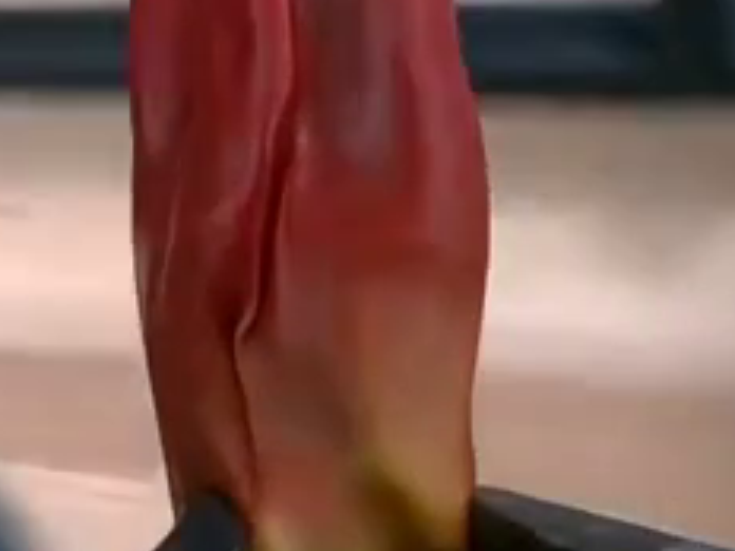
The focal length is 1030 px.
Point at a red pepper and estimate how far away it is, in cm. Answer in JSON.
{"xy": [305, 201], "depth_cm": 9.7}
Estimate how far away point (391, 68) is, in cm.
9.7
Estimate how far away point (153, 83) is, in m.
0.10
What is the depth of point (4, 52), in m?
0.28
